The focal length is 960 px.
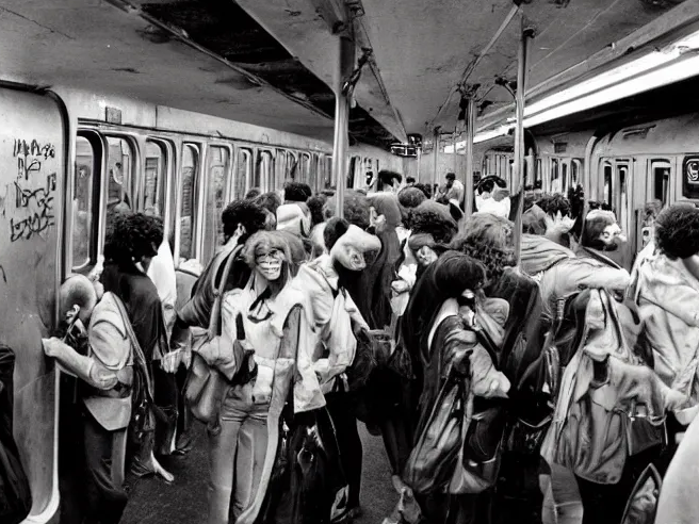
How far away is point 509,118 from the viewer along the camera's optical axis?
48.1 feet

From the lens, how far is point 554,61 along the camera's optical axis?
7.33 meters

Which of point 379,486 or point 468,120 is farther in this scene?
point 468,120

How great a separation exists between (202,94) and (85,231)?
68.3 inches

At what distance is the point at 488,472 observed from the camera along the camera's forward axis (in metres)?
3.89

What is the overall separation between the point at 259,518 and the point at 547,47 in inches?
154

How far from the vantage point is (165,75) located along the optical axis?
5.65 m

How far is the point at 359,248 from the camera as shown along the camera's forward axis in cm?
533

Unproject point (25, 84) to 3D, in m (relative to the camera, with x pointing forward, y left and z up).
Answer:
(4.22, 1.42, 0.78)

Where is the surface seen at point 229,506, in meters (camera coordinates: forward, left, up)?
(4.13, 0.52, -1.05)

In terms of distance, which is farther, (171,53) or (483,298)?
(171,53)

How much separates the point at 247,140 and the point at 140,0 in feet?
20.7

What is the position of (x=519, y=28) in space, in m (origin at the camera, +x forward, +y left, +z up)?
(5.77, -1.03, 1.41)

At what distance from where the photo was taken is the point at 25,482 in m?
3.35

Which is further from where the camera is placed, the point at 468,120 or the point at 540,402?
the point at 468,120

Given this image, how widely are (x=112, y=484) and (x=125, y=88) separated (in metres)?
2.37

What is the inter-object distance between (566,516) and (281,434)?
4.26ft

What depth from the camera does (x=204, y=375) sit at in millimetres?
4030

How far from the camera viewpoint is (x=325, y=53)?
633 cm

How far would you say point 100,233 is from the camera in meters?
5.77

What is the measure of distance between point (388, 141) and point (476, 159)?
218cm

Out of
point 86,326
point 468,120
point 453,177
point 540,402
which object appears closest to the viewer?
point 540,402

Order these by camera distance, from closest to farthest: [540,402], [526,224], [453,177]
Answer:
[540,402], [526,224], [453,177]
